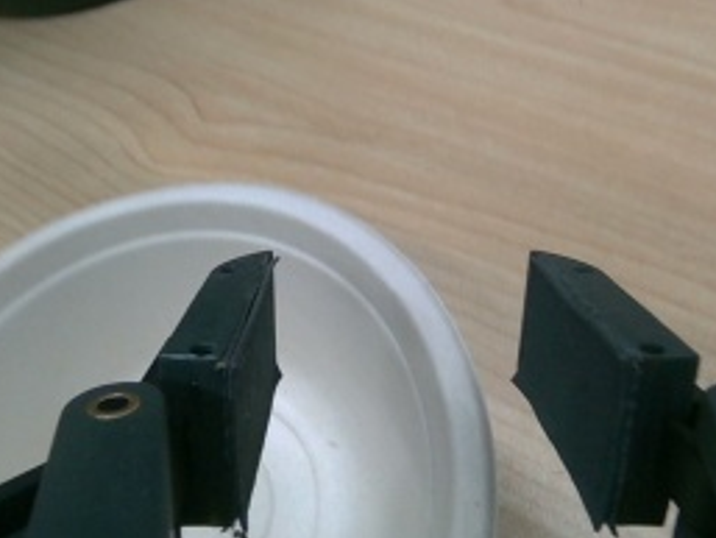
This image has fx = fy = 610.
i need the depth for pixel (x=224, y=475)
0.074 metres, roughly.

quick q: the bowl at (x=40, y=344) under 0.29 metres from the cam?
yes

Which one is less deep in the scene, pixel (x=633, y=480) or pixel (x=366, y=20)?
Pixel (x=633, y=480) is closer to the camera.

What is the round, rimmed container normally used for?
It is normally used for holding or serving food.

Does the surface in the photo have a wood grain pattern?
Yes, it does.

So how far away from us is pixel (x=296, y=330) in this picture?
It's about 0.153 metres away.

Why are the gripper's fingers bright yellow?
The gripper's fingers aren't yellow; they are a dark, blackish colour.

